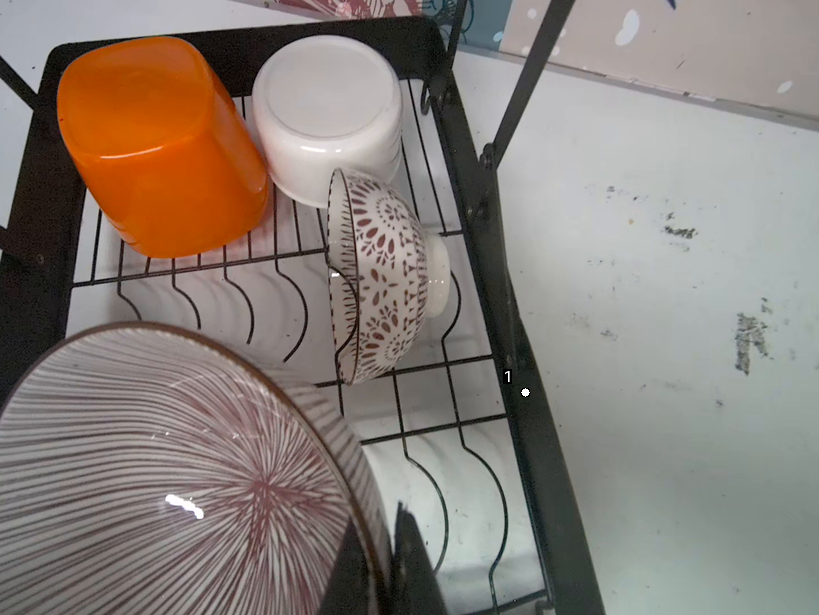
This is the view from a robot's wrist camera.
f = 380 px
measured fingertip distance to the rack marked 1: 14.7 centimetres
